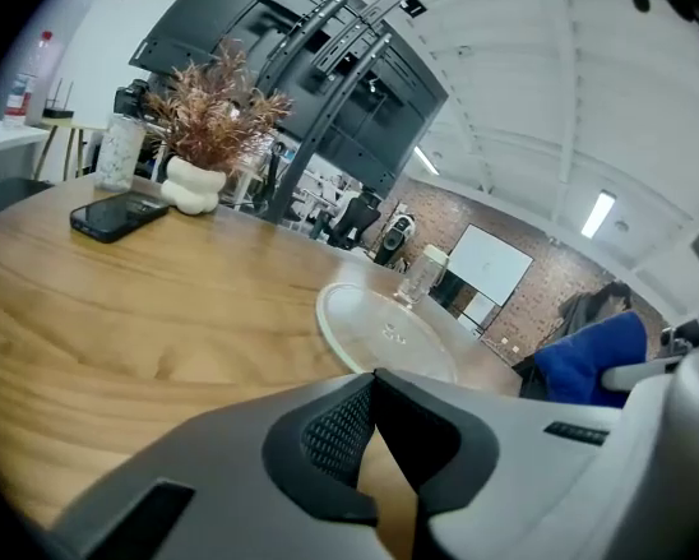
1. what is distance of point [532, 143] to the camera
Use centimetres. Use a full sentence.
Seen from the camera, point [532, 143] lies at a depth of 153.1 cm.
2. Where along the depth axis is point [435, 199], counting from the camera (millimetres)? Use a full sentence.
Point [435, 199] is at a depth of 4006 mm.
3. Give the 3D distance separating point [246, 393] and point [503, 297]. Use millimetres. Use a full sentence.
distance from point [246, 393] to point [503, 297] is roughly 3227 mm
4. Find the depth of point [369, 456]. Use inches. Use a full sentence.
Seen from the camera, point [369, 456] lies at a depth of 4.5 in.
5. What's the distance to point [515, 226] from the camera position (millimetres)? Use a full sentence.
Point [515, 226] appears at a camera distance of 2856 mm.
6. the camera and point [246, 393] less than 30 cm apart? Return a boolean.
true
